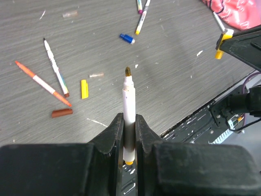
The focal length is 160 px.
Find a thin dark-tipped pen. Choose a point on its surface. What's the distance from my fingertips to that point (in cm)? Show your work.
Where the fingertips would meet: pixel (128, 116), depth ≈ 14.9 cm
Thin dark-tipped pen: pixel (55, 67), depth ≈ 33.6 cm
Ahead = object depth - fingertip depth = 33.6 - 14.9 = 18.7 cm
Right of the fingertips ≈ -15.8 cm
Down from the fingertips ≈ -8.2 cm
Distance = √(ahead² + right² + down²) = √(18.7² + (-15.8)² + (-8.2)²) = 25.8 cm
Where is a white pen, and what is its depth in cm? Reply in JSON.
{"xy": [128, 102], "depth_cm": 11.3}
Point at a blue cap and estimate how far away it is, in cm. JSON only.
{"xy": [127, 39], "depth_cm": 40.5}
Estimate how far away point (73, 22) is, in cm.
36.9
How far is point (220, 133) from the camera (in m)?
0.51
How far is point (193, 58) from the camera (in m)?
0.50
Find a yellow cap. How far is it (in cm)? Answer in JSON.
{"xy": [84, 88], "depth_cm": 35.3}
